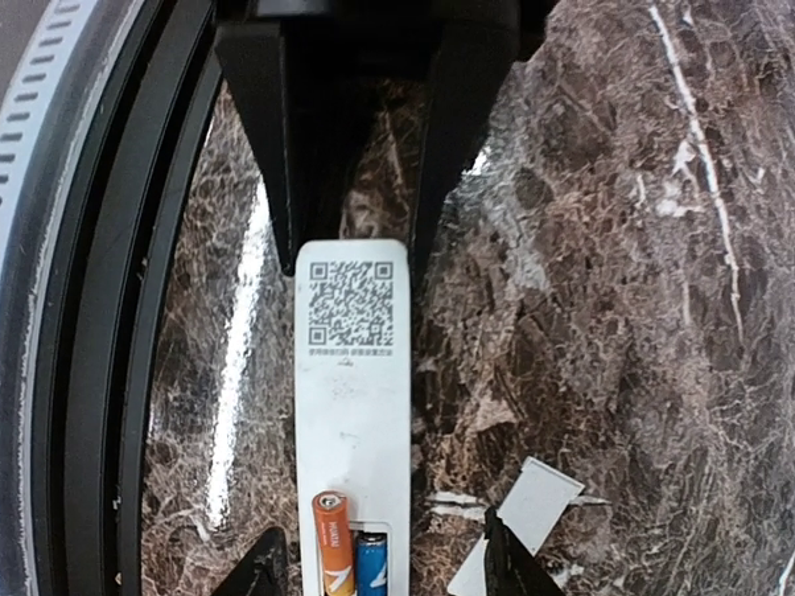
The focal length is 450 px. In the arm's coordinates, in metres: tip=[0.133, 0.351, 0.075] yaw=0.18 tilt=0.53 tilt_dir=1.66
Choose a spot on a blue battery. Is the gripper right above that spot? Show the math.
Blue battery: at (373, 549)
Going straight down, the gripper lands at: (380, 497)
Offset right in the image ≈ -0.002 m
Offset up in the image ≈ -0.018 m
Image right, in the arm's axes = (cos(yaw), sin(yaw)) = (cos(0.18), sin(0.18)) = (0.984, 0.179)
Image up, in the arm's axes = (-sin(yaw), cos(yaw)) = (-0.179, 0.984)
Move = offset right · image right + offset up · image up = -0.002 · (0.984, 0.179) + (-0.018) · (-0.179, 0.984) = (0.001, -0.018) m
New position = tip + move = (0.133, 0.351) + (0.001, -0.018) = (0.134, 0.333) m
Length of the move = √(0.001² + (-0.018)²) = 0.018 m
Lined up (within 0.02 m)? 0.018 < 0.02, so yes
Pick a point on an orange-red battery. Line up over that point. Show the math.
Orange-red battery: at (328, 505)
Going straight down, the gripper lands at: (380, 497)
Offset right in the image ≈ -0.015 m
Offset up in the image ≈ 0.000 m
Image right, in the arm's axes = (cos(yaw), sin(yaw)) = (cos(0.18), sin(0.18)) = (0.984, 0.179)
Image up, in the arm's axes = (-sin(yaw), cos(yaw)) = (-0.179, 0.984)
Move = offset right · image right + offset up · image up = -0.015 · (0.984, 0.179) + 0.000 · (-0.179, 0.984) = (-0.015, -0.003) m
New position = tip + move = (0.133, 0.351) + (-0.015, -0.003) = (0.118, 0.348) m
Length of the move = √((-0.015)² + (-0.003)²) = 0.015 m
Lined up already (within 0.02 m)? 0.015 < 0.02, so yes
